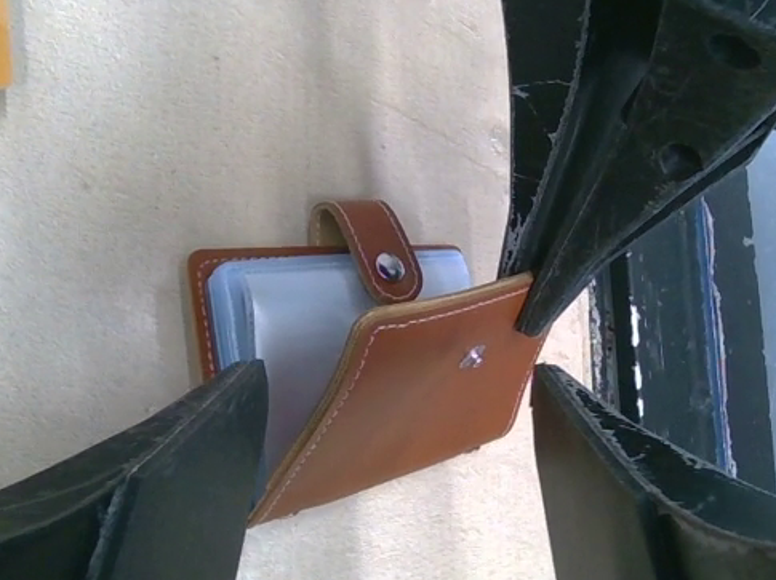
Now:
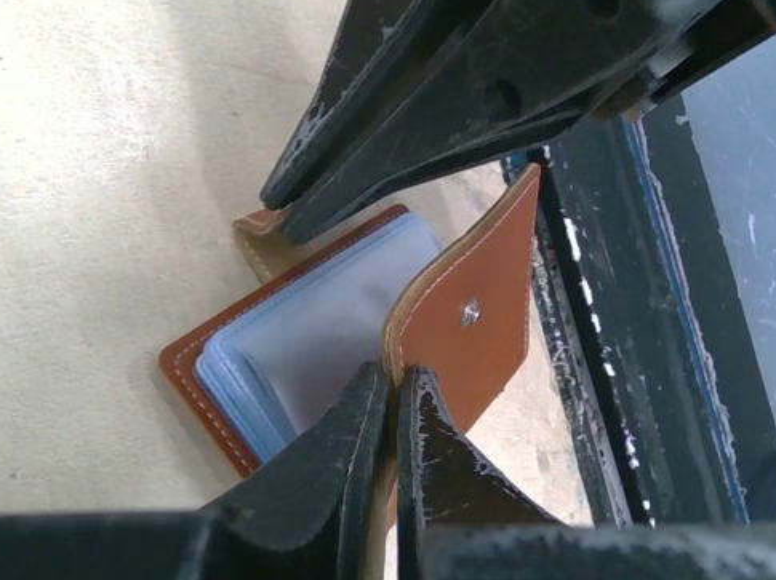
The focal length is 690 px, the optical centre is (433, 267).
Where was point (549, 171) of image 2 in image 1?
[625, 260]
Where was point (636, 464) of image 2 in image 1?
hidden
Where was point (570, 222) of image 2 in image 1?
[635, 310]
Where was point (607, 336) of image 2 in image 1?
[647, 422]
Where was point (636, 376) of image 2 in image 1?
hidden
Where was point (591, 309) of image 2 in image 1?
[638, 393]
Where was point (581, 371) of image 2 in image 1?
hidden
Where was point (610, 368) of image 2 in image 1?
hidden
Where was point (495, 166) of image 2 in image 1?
hidden
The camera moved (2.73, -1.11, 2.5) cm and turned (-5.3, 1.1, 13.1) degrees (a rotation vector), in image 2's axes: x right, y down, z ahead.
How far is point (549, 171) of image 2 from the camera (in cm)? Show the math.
Match in image 1: (625, 260)
Lens distortion: small
With the camera's turn undone = (625, 260) rotated by (5.3, -1.1, -13.1) degrees = (599, 155)
Disparity in x = 599 - 549 = 50 px
Pixels from centre = 599 - 433 = 166 px
Depth = (focal length · move right - pixels from centre · move ahead) / disparity = (690 · 2.73 - 166 · 2.5) / 50 = (1883.7 - 415) / 50 = 1468.7 / 50 = 29.4 cm
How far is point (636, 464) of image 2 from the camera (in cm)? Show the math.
Match in image 1: hidden, so can't triangulate
Estimated depth ≈ 28.9 cm
